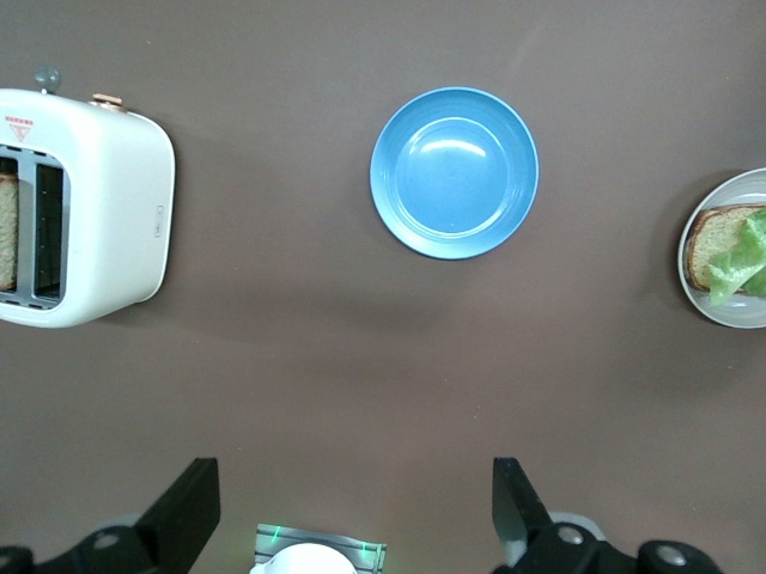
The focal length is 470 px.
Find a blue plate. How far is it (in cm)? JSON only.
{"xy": [453, 170], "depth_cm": 56.8}
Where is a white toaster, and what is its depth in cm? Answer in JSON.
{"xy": [86, 168], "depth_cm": 42.4}
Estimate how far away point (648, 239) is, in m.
0.588
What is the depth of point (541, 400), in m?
0.638
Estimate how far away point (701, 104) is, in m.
0.551
